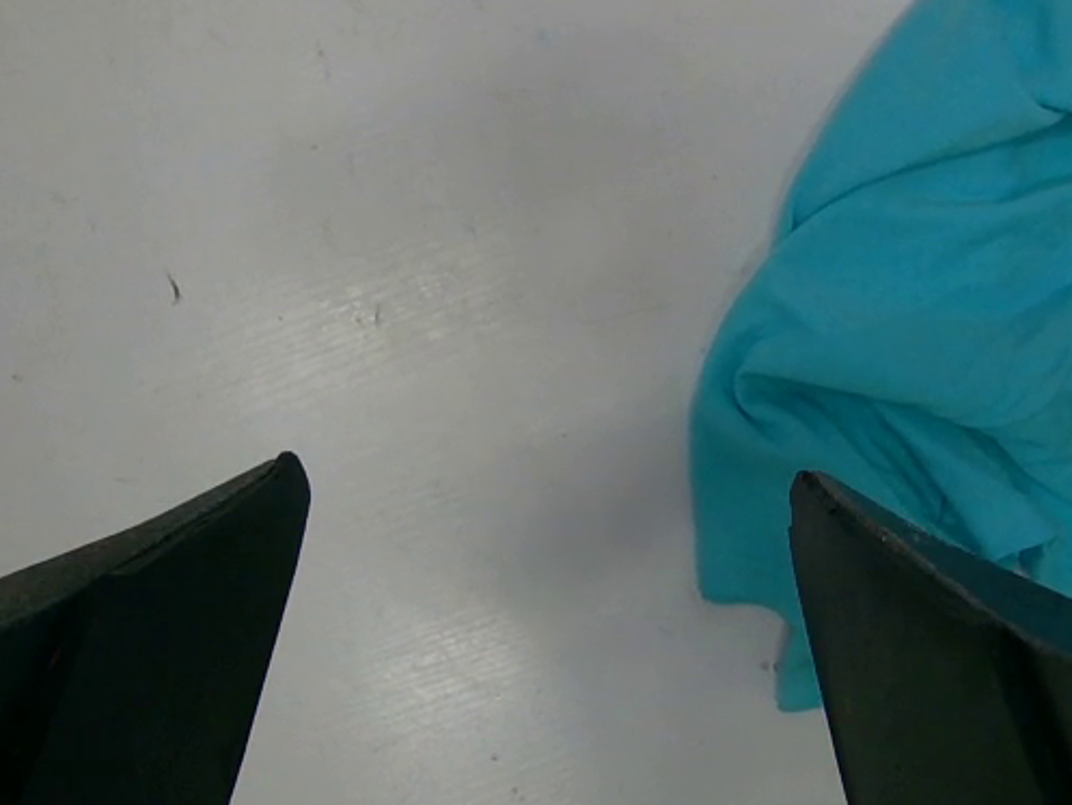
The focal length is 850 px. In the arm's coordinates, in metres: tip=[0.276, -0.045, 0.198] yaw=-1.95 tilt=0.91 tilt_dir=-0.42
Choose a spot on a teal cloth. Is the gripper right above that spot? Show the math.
Teal cloth: at (1001, 324)
Where the gripper would land: (541, 440)
Error right in the image ≈ 0.183 m
Error up in the image ≈ 0.049 m
Image right, in the arm's axes = (cos(yaw), sin(yaw)) = (cos(-1.95), sin(-1.95)) = (-0.370, -0.929)
Image up, in the arm's axes = (-sin(yaw), cos(yaw)) = (0.929, -0.370)
Move = error right × image right + error up × image up = 0.183 × (-0.370, -0.929) + 0.049 × (0.929, -0.370) = (-0.022, -0.188) m
Goal = tip + move = (0.276, -0.045) + (-0.022, -0.188) = (0.254, -0.233) m
Length of the move = √((-0.022)² + (-0.188)²) = 0.189 m
Lined up (within 0.02 m)? 0.189 ≥ 0.02, so no
